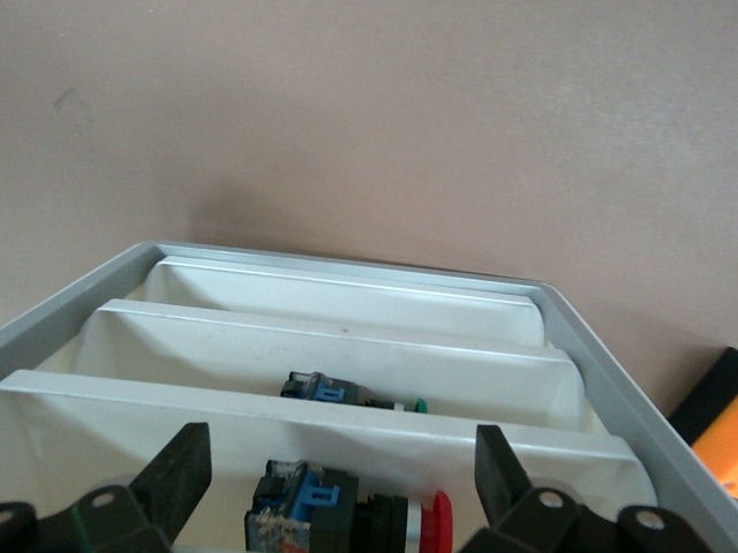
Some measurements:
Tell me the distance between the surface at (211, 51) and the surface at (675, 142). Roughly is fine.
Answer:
287 mm.
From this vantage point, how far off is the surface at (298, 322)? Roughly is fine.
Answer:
240 mm.
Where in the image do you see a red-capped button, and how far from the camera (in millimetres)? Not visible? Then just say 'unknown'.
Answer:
(346, 520), 167 mm
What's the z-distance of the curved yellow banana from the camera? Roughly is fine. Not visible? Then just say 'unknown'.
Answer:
unknown
